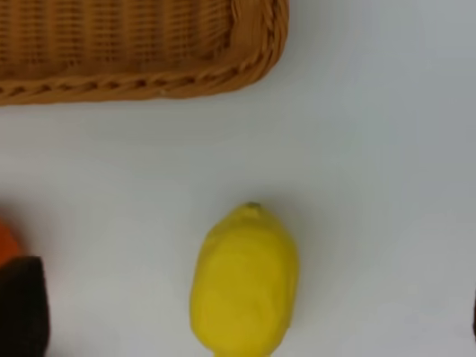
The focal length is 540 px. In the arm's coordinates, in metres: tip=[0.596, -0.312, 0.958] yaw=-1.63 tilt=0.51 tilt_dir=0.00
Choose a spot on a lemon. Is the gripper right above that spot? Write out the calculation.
Lemon: pixel (243, 290)
Spot straight below the gripper: (265, 241)
Gap right in the image ≈ -0.012 m
Gap up in the image ≈ -0.024 m
Image right, in the arm's axes = (cos(yaw), sin(yaw)) = (cos(-1.63), sin(-1.63)) = (-0.059, -0.998)
Image up, in the arm's axes = (-sin(yaw), cos(yaw)) = (0.998, -0.059)
Move = gap right × image right + gap up × image up = -0.012 × (-0.059, -0.998) + (-0.024) × (0.998, -0.059) = (-0.023, 0.013) m
Goal = tip + move = (0.596, -0.312) + (-0.023, 0.013) = (0.573, -0.299) m
Length of the move = √((-0.023)² + 0.013²) = 0.026 m
Lined up (within 0.02 m)? 0.026 ≥ 0.02, so no
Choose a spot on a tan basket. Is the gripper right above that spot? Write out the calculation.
Tan basket: pixel (78, 13)
Spot straight below the gripper: (265, 241)
Gap right in the image ≈ -0.119 m
Gap up in the image ≈ 0.145 m
Image right, in the arm's axes = (cos(yaw), sin(yaw)) = (cos(-1.63), sin(-1.63)) = (-0.059, -0.998)
Image up, in the arm's axes = (-sin(yaw), cos(yaw)) = (0.998, -0.059)
Move = gap right × image right + gap up × image up = -0.119 × (-0.059, -0.998) + 0.145 × (0.998, -0.059) = (0.152, 0.110) m
Goal = tip + move = (0.596, -0.312) + (0.152, 0.110) = (0.748, -0.202) m
Length of the move = √(0.152² + 0.110²) = 0.188 m
Lined up (within 0.02 m)? 0.188 ≥ 0.02, so no
